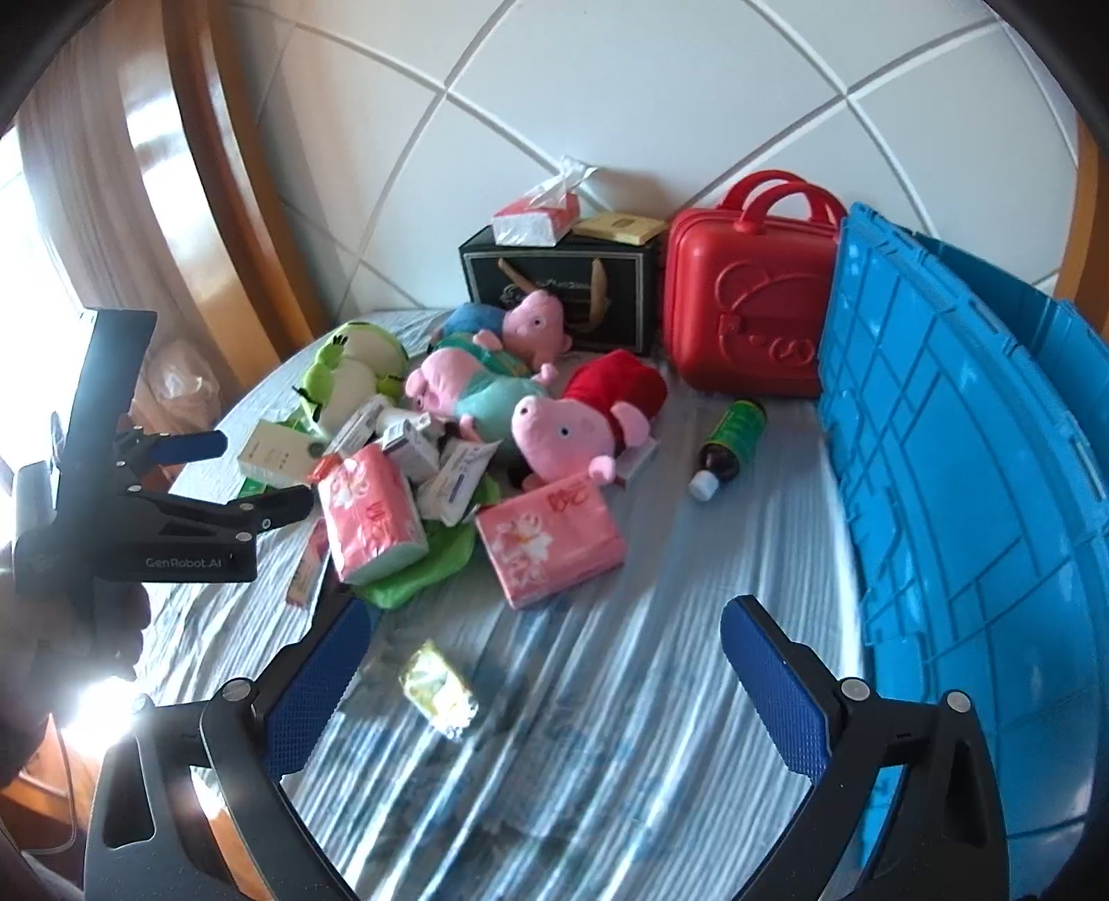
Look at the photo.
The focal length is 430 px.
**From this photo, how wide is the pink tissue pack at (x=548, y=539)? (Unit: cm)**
11.2cm

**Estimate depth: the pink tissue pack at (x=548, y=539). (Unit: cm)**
37.2cm

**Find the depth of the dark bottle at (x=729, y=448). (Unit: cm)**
42.4cm

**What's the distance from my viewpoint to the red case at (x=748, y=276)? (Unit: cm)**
39.4cm

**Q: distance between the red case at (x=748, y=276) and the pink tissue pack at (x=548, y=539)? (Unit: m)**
0.351m

